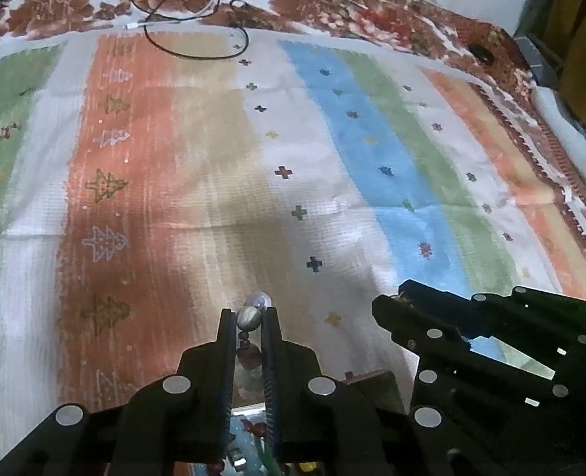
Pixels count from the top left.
(1) The surface at (325, 409) is less than 200 millimeters from camera, true? Format: JSON
Solution: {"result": true}
(2) Could you estimate how far the surface at (134, 100) is from the camera? I need it in mm. Format: JSON
Solution: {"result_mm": 378}
(3) What is the depth value of the surface at (193, 373)? I need it in mm. Format: JSON
Solution: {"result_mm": 83}
(4) Which one's nearer, the surface at (319, 57) or the surface at (191, 442)? Format: JSON
Solution: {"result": "surface at (191, 442)"}
(5) the depth at the surface at (343, 346)? I need it in mm. Format: JSON
Solution: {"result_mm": 289}
(6) How far away does the surface at (19, 112) sit from the point where this was shot? I need it in mm. Format: JSON
Solution: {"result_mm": 317}
